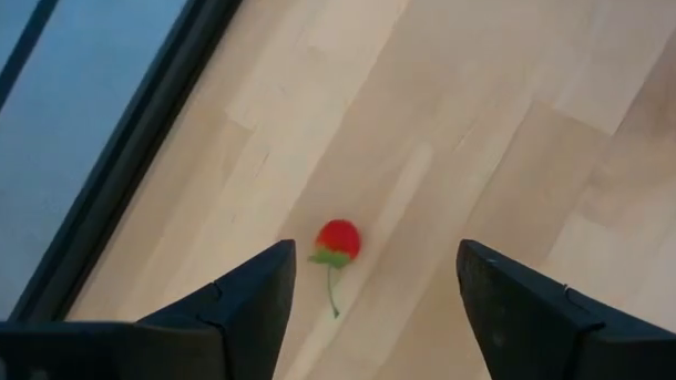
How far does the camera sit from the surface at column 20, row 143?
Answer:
~120.6 cm
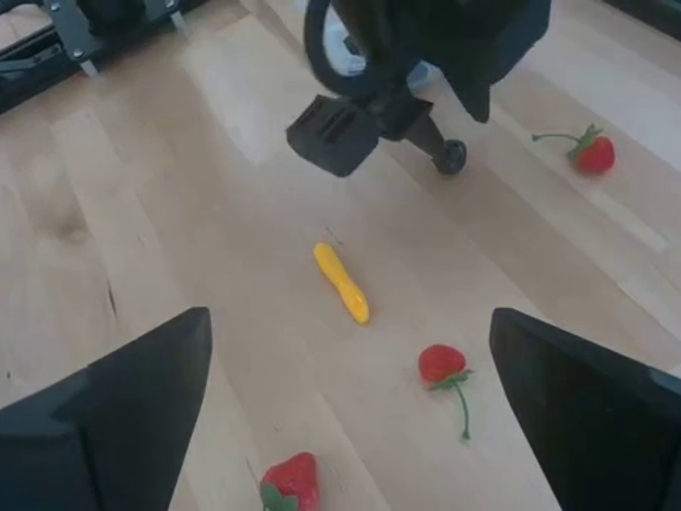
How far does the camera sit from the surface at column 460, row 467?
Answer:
~25.5 cm
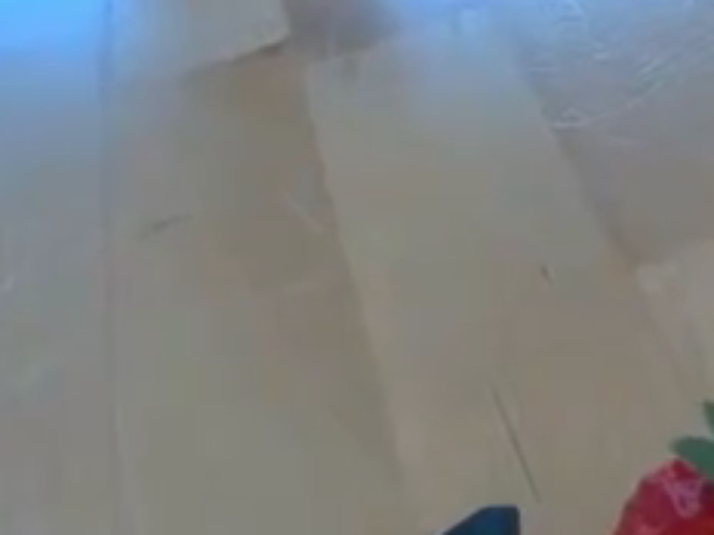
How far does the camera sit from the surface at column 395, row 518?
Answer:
~15.2 cm
